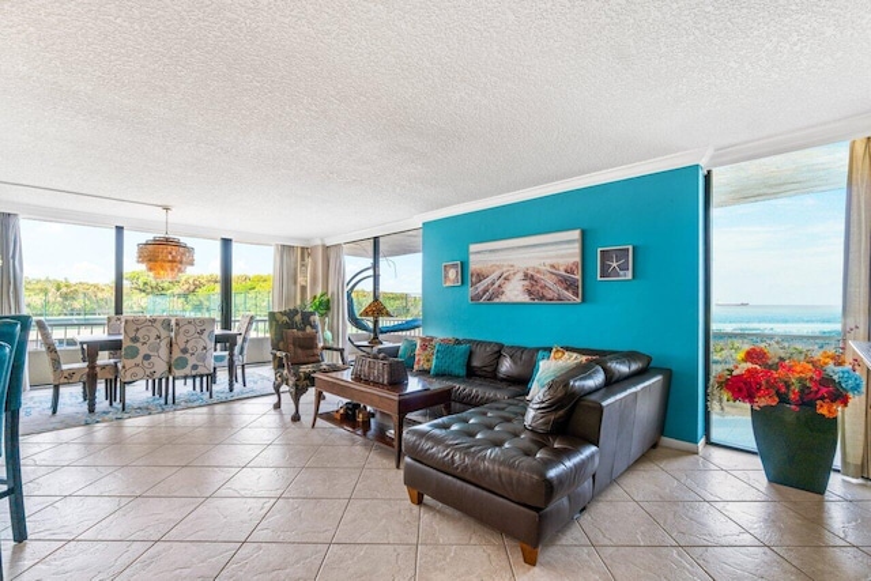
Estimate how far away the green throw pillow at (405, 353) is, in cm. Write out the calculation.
Endpoints: (411, 337), (406, 368)
Physical size ≈ 36.6 cm
Apparent size = √((411 − 406)² + (368 − 337)²) = 31 px
Focal length ≈ 380 px
Depth = focal length × physical size / apparent size = 380 × 36.6 / 31 = 448.6 cm
